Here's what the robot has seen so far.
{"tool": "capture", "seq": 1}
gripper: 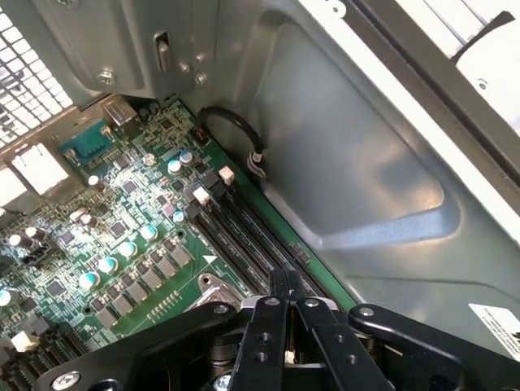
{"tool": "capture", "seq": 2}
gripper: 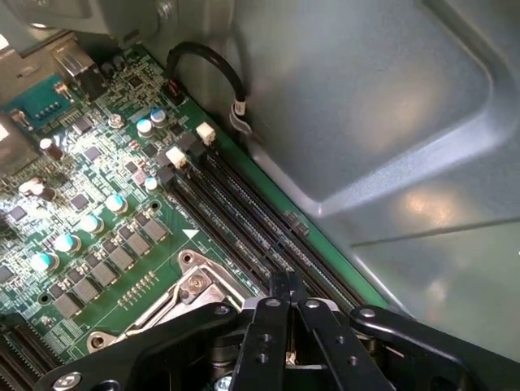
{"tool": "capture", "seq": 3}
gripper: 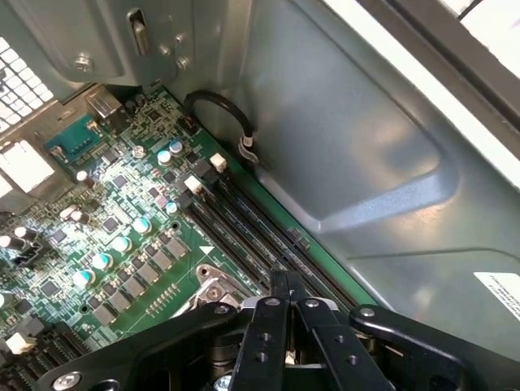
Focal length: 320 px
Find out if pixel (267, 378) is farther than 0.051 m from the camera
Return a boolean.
True
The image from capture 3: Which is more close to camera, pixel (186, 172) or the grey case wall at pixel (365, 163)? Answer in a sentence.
The nearer one is the grey case wall at pixel (365, 163).
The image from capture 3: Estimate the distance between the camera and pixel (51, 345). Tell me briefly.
About 0.164 m.
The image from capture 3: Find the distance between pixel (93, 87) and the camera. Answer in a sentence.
It's roughly 0.174 m from the lens.
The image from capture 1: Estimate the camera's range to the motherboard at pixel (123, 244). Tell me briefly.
Maybe 0.183 m.
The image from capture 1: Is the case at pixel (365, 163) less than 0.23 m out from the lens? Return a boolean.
True
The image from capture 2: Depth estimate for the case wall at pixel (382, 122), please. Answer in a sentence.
It's roughly 0.099 m from the lens.
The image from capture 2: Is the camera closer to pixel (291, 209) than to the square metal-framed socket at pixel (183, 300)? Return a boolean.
False
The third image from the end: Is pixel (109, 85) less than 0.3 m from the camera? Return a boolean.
True
